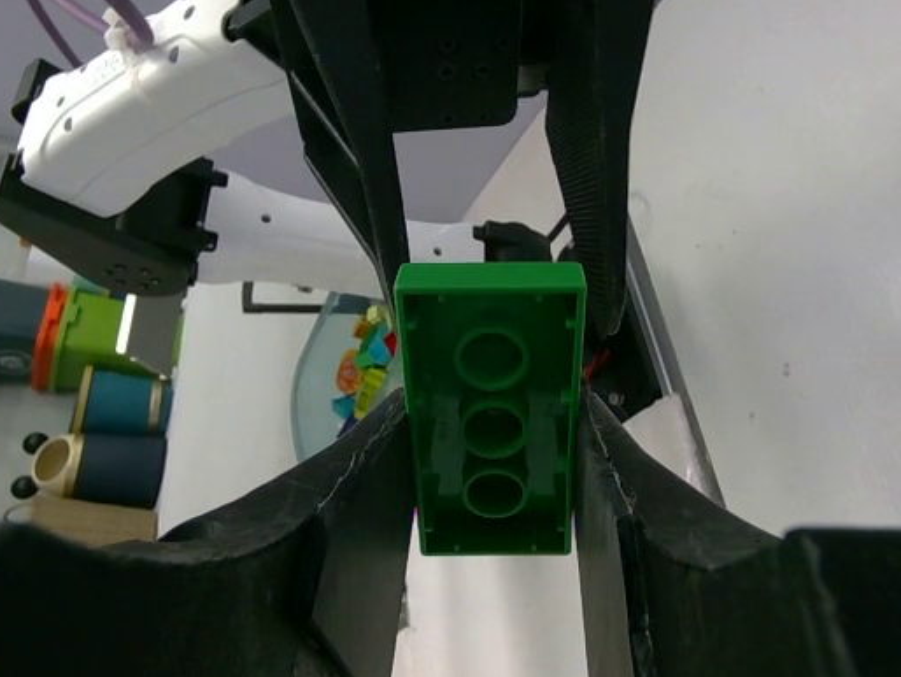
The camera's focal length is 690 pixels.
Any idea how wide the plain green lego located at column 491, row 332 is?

3.1 centimeters

